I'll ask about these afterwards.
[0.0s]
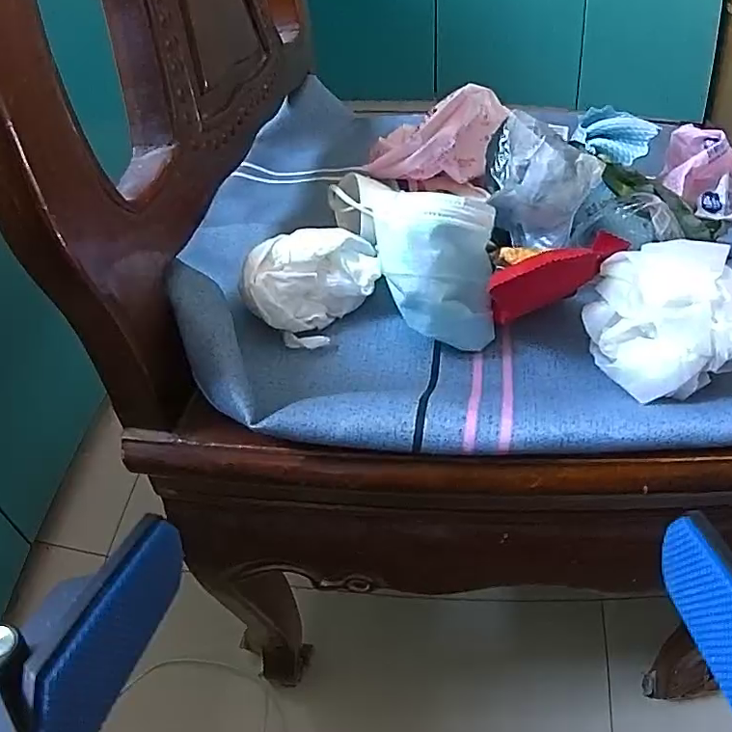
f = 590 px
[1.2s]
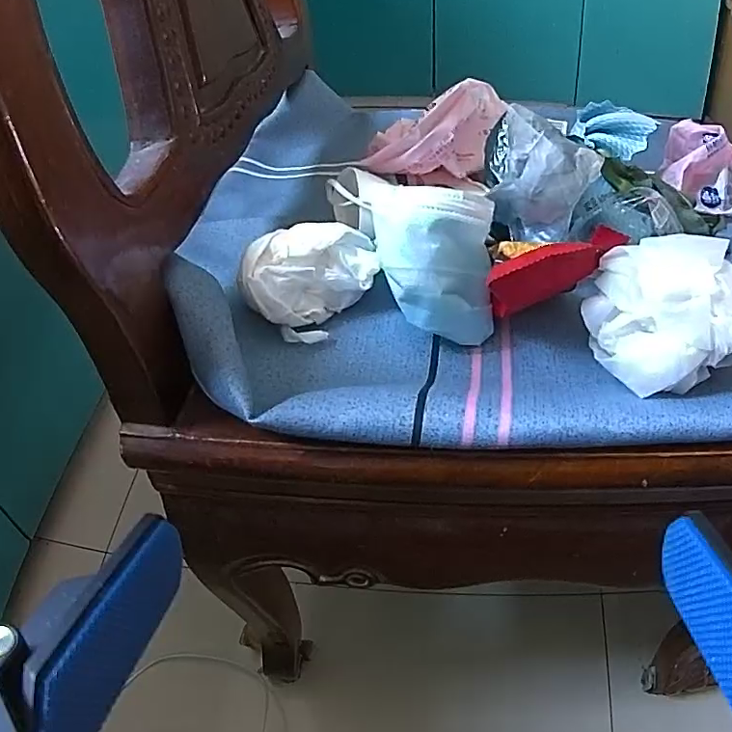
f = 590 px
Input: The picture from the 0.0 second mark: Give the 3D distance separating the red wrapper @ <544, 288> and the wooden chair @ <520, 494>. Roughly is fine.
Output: 0.09 metres
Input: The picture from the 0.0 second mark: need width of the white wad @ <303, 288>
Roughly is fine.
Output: 0.06 metres
